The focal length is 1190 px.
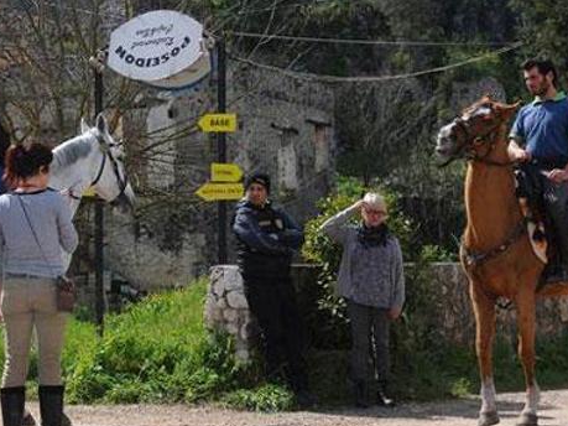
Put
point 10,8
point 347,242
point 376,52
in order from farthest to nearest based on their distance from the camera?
point 376,52 > point 10,8 > point 347,242

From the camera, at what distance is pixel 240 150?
28012mm

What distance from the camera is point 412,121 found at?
40332 mm

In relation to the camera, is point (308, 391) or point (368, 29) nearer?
point (308, 391)

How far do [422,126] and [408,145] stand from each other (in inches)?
56.3

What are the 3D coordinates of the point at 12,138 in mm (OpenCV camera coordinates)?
(-4255, -1175, 18605)

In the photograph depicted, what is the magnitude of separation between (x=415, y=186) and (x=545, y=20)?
34.0 feet

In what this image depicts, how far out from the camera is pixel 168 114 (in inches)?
1006

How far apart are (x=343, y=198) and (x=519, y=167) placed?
3065 mm

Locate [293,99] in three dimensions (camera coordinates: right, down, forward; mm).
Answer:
(253, -2894, 30397)

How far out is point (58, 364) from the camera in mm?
7939

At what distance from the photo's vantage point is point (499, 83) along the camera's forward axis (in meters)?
42.8

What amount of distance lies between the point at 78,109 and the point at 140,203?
6.27ft

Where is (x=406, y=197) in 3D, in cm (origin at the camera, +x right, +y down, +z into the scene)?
(313, -39, 3039)

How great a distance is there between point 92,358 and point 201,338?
45.4 inches

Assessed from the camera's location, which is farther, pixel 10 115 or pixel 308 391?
pixel 10 115

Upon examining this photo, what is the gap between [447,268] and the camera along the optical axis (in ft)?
44.4

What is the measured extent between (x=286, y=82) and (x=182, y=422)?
67.3 feet

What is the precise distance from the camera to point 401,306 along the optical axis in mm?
11153

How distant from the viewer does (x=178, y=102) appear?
26.2m

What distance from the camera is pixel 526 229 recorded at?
943 cm

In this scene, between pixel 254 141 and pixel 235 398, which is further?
pixel 254 141

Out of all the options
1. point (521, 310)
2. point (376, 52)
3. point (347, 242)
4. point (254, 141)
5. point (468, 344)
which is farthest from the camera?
point (376, 52)
